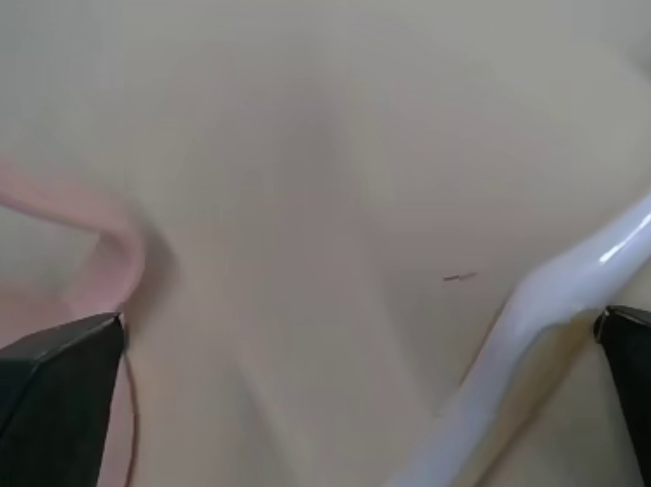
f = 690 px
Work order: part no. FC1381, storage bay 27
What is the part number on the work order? FC1381
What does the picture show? A blurry close-up of a pale surface with a curved pink object on the left, a glossy whitish strip-like object on the right, and dark gripper fingers at both sides.
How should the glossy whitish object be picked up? Gently, gripping across its narrow width.
How far does pixel 32,341 sit from the point at 625,229 in cm? Leave out the unit. 7.9
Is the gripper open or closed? The gripper is open.
which is deeper pixel 536,351 or pixel 131,465 pixel 131,465
Measure the straight-line distance from pixel 644,70 to pixel 536,351. [cm] Leave out the unit. 5.0
